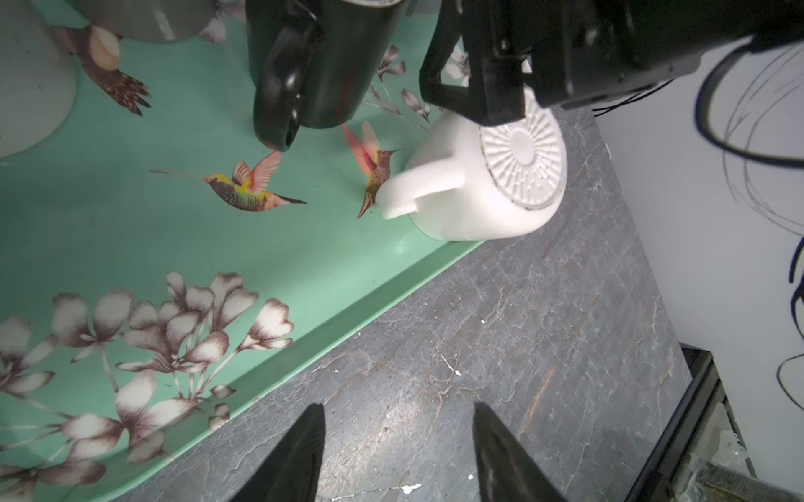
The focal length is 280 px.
Which is nearer the gripper, the tray located at (121, 237) or the black mug located at (316, 42)? Answer: the black mug
After a 0.059 meters push forward along its pointing axis, is the end effector still shy of the white mug located at (481, 182)? Answer: yep
What would it take, sideways and vertically, for the arm to point at the white mug located at (481, 182) in metres? Answer: 0.046 meters right, 0.053 meters up
